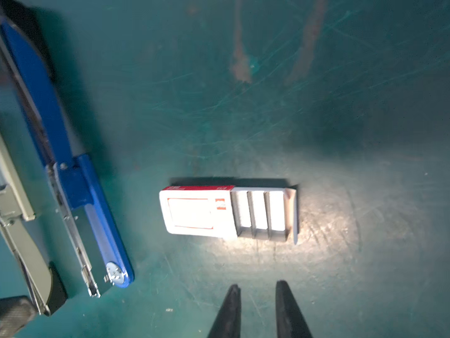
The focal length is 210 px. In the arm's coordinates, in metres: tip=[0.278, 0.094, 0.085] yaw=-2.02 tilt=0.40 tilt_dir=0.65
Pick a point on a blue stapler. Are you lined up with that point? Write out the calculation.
Blue stapler: at (59, 156)
Spot straight below the gripper: (286, 217)
Offset right in the image ≈ -0.218 m
Offset up in the image ≈ 0.031 m
Image right, in the arm's axes = (cos(yaw), sin(yaw)) = (cos(-2.02), sin(-2.02)) = (-0.434, -0.901)
Image up, in the arm's axes = (-sin(yaw), cos(yaw)) = (0.901, -0.434)
Move = offset right × image right + offset up × image up = -0.218 × (-0.434, -0.901) + 0.031 × (0.901, -0.434) = (0.123, 0.183) m
Goal = tip + move = (0.278, 0.094) + (0.123, 0.183) = (0.401, 0.277) m
Distance to move = √(0.123² + 0.183²) = 0.220 m
Lined up (within 0.02 m)? 0.220 ≥ 0.02, so no
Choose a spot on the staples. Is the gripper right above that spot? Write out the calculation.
Staples: at (259, 212)
Spot straight below the gripper: (286, 217)
Offset right in the image ≈ -0.021 m
Offset up in the image ≈ 0.001 m
Image right, in the arm's axes = (cos(yaw), sin(yaw)) = (cos(-2.02), sin(-2.02)) = (-0.434, -0.901)
Image up, in the arm's axes = (-sin(yaw), cos(yaw)) = (0.901, -0.434)
Move = offset right × image right + offset up × image up = -0.021 × (-0.434, -0.901) + 0.001 × (0.901, -0.434) = (0.010, 0.018) m
Goal = tip + move = (0.278, 0.094) + (0.010, 0.018) = (0.288, 0.112) m
Distance to move = √(0.010² + 0.018²) = 0.021 m
Lined up (within 0.02 m)? 0.021 ≥ 0.02, so no
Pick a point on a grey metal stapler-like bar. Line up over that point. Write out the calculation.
Grey metal stapler-like bar: at (6, 202)
Spot straight below the gripper: (286, 217)
Offset right in the image ≈ -0.368 m
Offset up in the image ≈ -0.039 m, ignoring height (the point only appears above the landing spot because of the viewpoint)
Image right, in the arm's axes = (cos(yaw), sin(yaw)) = (cos(-2.02), sin(-2.02)) = (-0.434, -0.901)
Image up, in the arm's axes = (-sin(yaw), cos(yaw)) = (0.901, -0.434)
Move = offset right × image right + offset up × image up = -0.368 × (-0.434, -0.901) + (-0.039) × (0.901, -0.434) = (0.125, 0.348) m
Goal = tip + move = (0.278, 0.094) + (0.125, 0.348) = (0.403, 0.442) m
Distance to move = √(0.125² + 0.348²) = 0.370 m
Lined up to begin with (within 0.02 m)? 0.370 ≥ 0.02, so no
